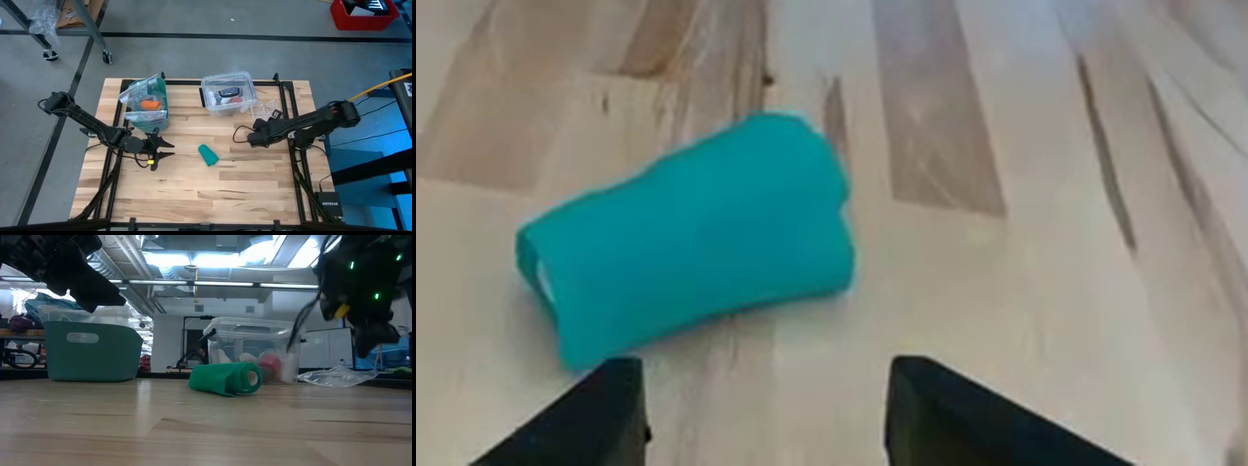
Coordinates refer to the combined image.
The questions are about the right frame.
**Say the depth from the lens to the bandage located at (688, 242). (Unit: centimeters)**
28.5 cm

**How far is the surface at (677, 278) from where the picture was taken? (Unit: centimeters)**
28.4 cm

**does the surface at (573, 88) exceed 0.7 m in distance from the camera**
No

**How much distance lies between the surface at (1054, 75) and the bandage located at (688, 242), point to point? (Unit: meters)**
0.267 m

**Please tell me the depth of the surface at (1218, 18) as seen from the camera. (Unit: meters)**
0.580 m

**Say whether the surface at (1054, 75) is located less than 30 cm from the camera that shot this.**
No

